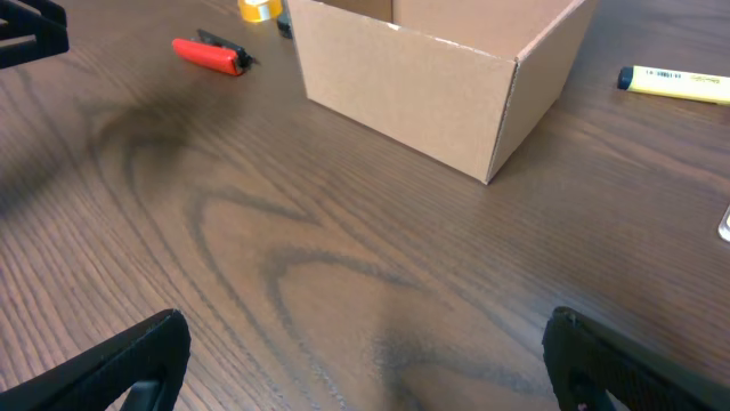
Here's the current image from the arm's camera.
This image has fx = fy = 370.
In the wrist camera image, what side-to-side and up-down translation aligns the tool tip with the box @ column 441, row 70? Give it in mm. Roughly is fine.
Needs 49 mm to the right and 51 mm up to point at the box.
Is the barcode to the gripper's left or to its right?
From what I can see, right.
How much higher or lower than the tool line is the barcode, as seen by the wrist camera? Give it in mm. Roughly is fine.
Move 41 mm up.
